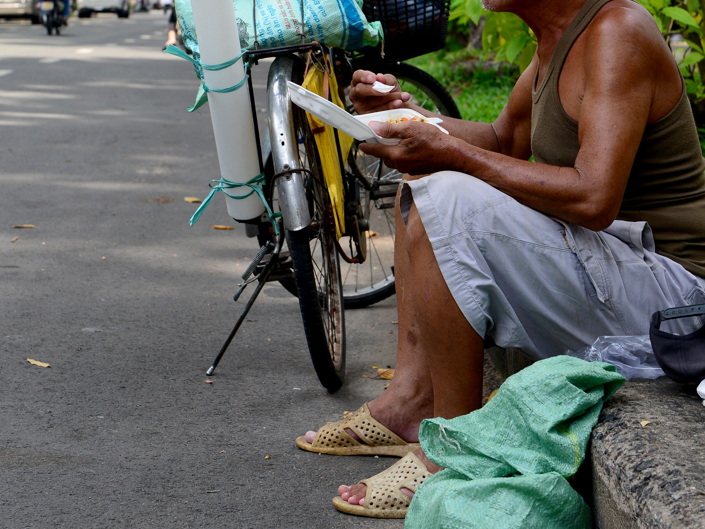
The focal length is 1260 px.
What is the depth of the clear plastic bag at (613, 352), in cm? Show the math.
Endpoints: (573, 355), (654, 355)
Actual size ≈ 17.7 cm
Size in the image = 654 − 573 = 81 px
Depth = focal length × actual size ÷ size in the image = 1260 × 17.7 ÷ 81 = 275.3 cm
